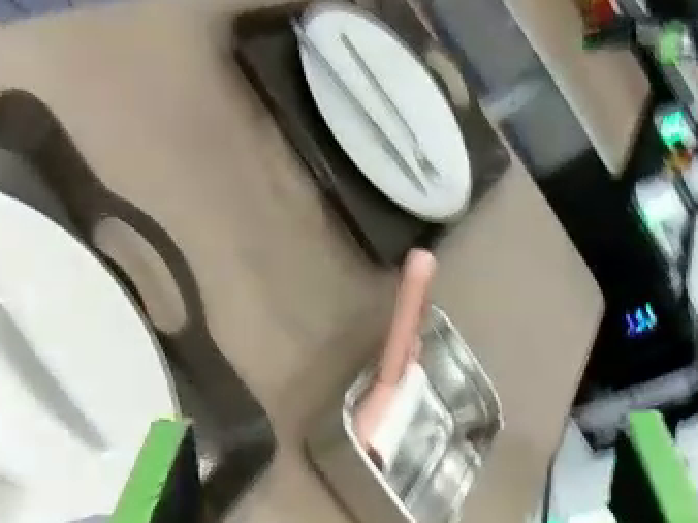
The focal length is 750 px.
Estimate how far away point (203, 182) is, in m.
0.558
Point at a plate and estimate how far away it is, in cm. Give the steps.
Pixel: (409, 85)
Edges: (316, 5), (457, 216)
Size in pixels = √((457 - 316)² + (216 - 5)²) = 254 px
Real size ≈ 27.2 cm
Distance = focal length × real size / size in pixels = 750 × 27.2 / 254 = 80.3 cm
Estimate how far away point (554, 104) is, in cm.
192.0
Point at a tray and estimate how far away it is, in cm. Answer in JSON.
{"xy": [7, 143], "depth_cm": 43.0}
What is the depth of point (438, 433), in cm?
64.0
